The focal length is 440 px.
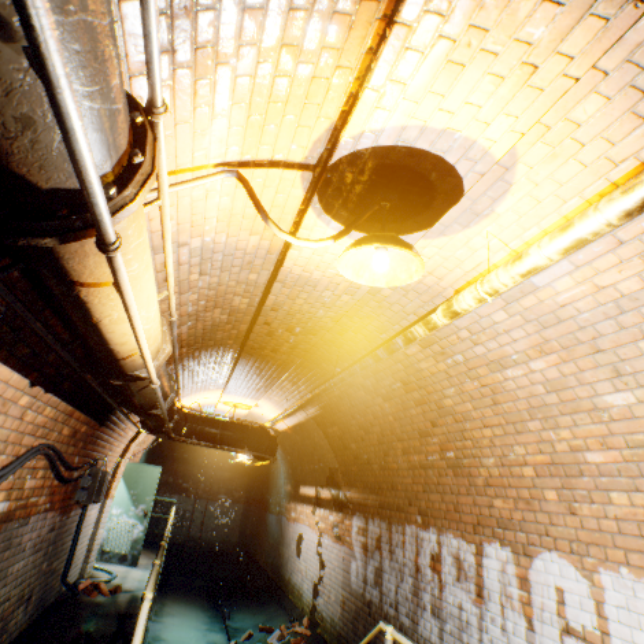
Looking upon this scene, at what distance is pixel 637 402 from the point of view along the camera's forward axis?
9.96 ft

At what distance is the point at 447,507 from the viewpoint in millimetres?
5277

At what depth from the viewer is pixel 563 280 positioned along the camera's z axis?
2.96 m

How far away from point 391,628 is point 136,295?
3.03 m

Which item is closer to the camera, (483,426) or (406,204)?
(406,204)

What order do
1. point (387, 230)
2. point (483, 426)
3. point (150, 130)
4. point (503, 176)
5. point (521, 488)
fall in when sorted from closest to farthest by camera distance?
point (150, 130)
point (503, 176)
point (387, 230)
point (521, 488)
point (483, 426)

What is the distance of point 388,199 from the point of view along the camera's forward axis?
2.63 m

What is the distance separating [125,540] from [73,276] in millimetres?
10176

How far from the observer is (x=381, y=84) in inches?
77.6

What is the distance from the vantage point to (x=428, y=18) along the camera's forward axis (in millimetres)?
1689

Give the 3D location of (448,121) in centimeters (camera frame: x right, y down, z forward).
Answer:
(59, -96, 213)

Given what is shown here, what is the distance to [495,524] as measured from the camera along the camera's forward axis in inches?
178

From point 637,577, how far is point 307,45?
12.5 feet

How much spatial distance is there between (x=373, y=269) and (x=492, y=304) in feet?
4.17

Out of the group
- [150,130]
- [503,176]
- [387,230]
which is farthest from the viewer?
[387,230]

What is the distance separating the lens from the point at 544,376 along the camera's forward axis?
11.7 ft

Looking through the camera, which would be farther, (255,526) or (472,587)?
(255,526)

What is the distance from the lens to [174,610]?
10492 millimetres

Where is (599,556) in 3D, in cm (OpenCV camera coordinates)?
(197, 169, 346)

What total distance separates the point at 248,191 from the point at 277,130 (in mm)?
355

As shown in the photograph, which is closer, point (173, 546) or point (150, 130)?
point (150, 130)

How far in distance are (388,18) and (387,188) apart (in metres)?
0.95

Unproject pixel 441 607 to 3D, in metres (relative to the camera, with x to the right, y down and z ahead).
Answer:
(1.29, 3.16, 5.15)
